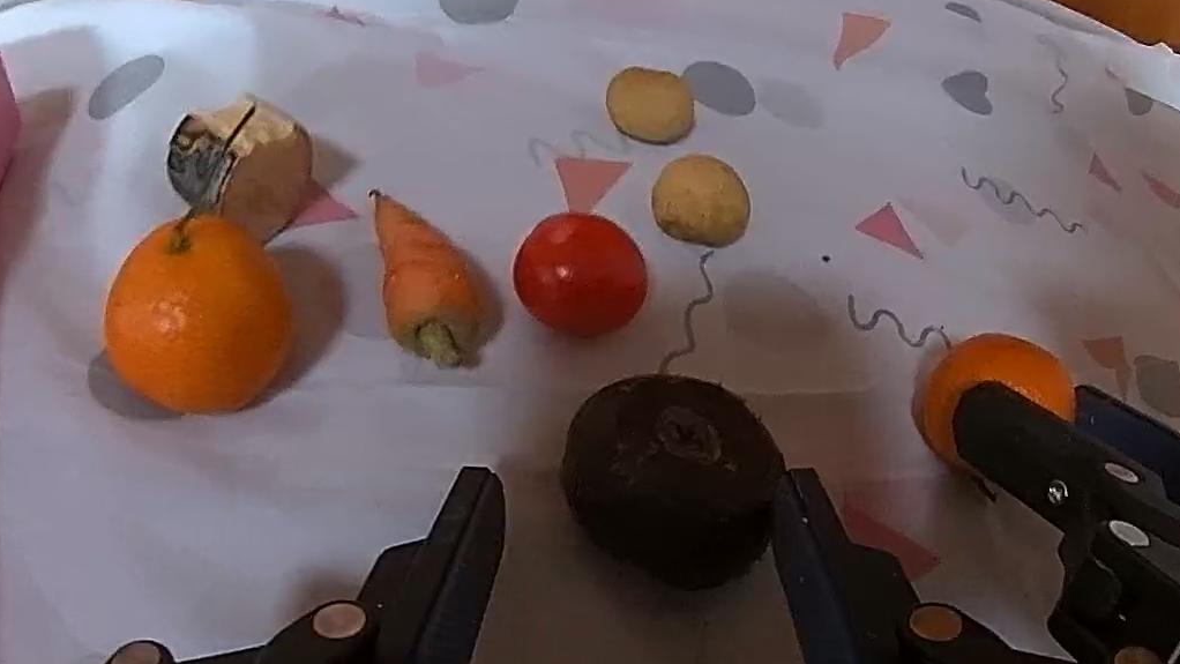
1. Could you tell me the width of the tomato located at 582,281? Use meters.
~0.031 m
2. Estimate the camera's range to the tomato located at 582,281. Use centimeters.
~15.8 cm
